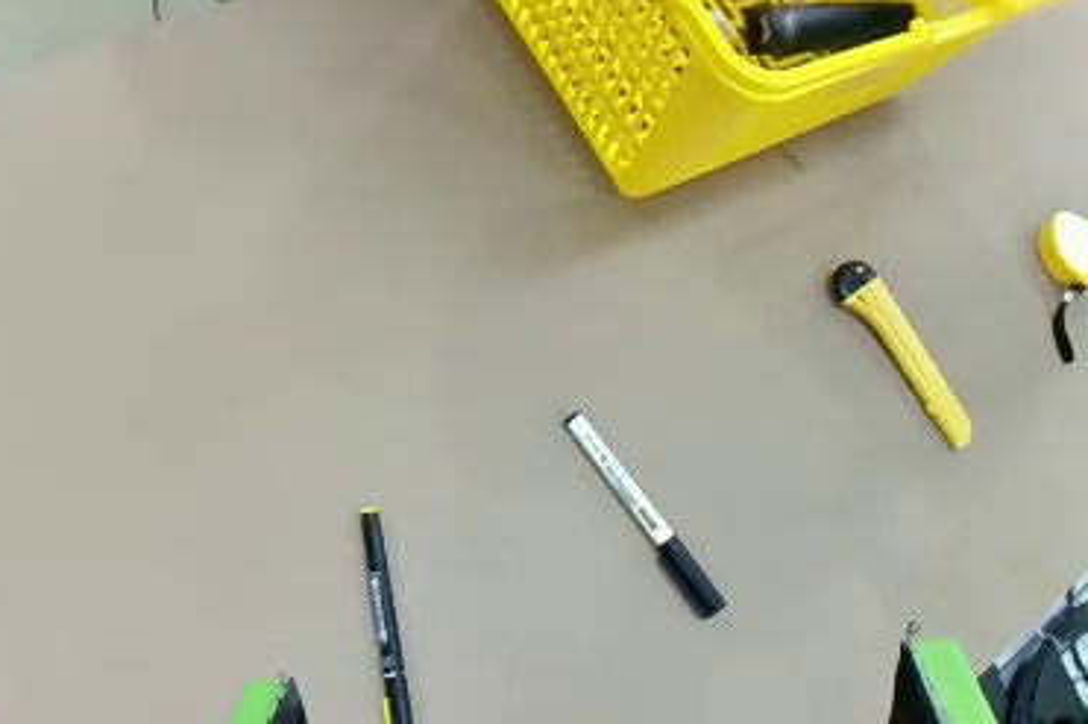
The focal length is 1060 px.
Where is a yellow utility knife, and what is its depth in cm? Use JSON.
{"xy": [860, 291], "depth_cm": 66.8}
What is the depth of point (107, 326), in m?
0.536
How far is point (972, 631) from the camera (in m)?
0.626
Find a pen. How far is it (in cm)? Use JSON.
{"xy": [397, 707], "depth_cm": 51.0}
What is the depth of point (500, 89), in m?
0.655
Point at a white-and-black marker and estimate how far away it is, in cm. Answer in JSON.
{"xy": [673, 552], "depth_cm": 57.6}
